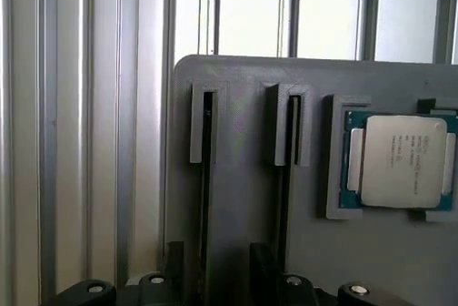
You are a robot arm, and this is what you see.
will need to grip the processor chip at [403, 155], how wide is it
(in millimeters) 37
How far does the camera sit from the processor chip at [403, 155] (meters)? 0.161
